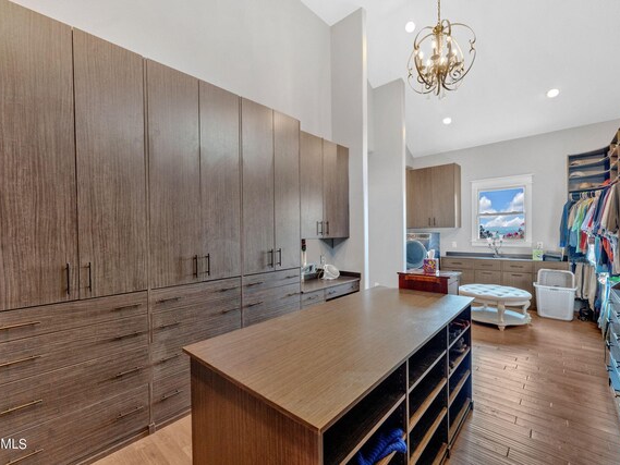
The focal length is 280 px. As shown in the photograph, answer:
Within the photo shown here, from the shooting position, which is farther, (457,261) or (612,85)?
(457,261)

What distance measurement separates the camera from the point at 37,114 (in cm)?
152

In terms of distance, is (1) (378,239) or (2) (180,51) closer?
(2) (180,51)

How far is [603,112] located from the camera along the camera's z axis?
4.09 metres

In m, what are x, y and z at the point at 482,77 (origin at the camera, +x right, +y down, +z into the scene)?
(2.57, -2.31, 4.03)

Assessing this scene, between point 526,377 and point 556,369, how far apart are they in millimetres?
408

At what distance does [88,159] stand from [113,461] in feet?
6.04

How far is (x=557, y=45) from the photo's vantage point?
133 inches

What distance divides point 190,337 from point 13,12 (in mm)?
2124

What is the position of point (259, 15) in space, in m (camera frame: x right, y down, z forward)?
(-0.56, -2.47, 3.16)

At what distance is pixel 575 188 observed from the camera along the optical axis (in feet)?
14.2

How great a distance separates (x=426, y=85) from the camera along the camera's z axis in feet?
7.98

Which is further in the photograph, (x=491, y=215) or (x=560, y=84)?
(x=491, y=215)

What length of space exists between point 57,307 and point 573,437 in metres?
3.33

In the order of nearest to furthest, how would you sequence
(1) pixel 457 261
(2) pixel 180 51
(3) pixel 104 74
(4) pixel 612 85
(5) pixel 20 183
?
(5) pixel 20 183, (3) pixel 104 74, (2) pixel 180 51, (4) pixel 612 85, (1) pixel 457 261

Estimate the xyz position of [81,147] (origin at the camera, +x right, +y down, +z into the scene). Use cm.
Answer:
(-134, -50, 166)

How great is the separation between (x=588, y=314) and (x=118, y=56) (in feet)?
20.7

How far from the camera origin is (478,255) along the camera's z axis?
17.7 feet

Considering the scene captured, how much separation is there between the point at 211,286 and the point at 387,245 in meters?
3.29

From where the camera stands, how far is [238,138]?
2.45 m

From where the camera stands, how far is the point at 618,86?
366 centimetres

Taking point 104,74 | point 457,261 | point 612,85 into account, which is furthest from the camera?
point 457,261

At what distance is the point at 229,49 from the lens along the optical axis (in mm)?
2907
